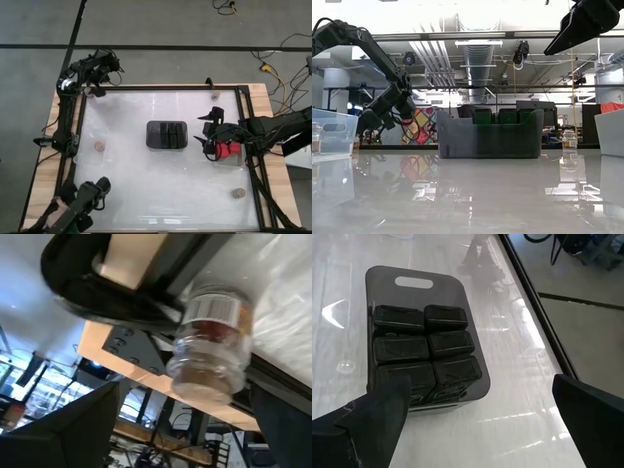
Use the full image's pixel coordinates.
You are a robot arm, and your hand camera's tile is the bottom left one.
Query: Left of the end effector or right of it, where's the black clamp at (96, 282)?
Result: Left!
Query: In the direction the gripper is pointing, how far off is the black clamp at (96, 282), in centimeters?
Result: The black clamp at (96, 282): 1.9 cm.
